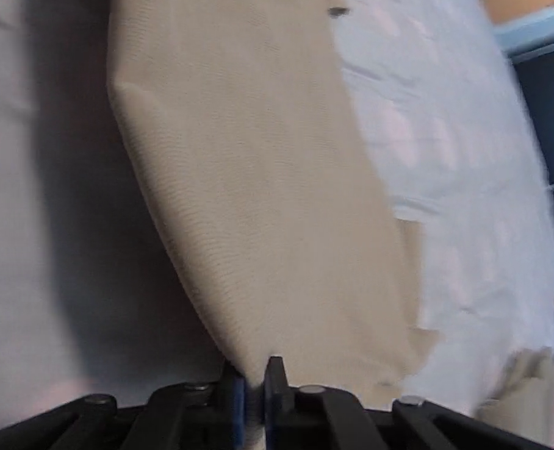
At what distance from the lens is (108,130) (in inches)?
7.46

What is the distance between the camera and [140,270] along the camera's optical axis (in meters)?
0.19

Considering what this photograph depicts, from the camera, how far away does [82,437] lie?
0.07 m

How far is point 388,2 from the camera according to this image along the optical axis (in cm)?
50.3

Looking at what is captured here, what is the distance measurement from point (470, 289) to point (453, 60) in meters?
0.40

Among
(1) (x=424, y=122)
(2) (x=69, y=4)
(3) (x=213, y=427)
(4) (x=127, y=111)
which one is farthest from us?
(1) (x=424, y=122)

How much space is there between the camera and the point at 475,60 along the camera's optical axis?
0.84 m

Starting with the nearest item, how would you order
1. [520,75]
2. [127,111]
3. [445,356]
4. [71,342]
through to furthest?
1. [127,111]
2. [71,342]
3. [445,356]
4. [520,75]

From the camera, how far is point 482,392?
47.5 centimetres

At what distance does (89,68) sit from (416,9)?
0.56 metres

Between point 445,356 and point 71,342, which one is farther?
point 445,356

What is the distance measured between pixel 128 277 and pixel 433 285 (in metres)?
0.31

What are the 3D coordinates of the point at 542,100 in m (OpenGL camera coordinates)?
(1.362, 0.656, -2.002)

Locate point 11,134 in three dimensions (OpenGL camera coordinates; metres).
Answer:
(-0.103, 0.037, -0.155)

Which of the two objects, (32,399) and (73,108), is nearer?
(32,399)

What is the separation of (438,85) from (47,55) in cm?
52.1

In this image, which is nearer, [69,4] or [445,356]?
[69,4]

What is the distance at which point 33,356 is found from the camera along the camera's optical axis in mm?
143

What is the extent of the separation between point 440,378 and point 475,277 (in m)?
0.18

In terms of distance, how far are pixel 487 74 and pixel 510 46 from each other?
1.43 meters

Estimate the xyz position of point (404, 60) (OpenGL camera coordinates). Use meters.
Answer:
(0.146, 0.189, -0.486)

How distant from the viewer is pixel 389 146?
0.39 meters

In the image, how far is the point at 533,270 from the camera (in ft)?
2.74
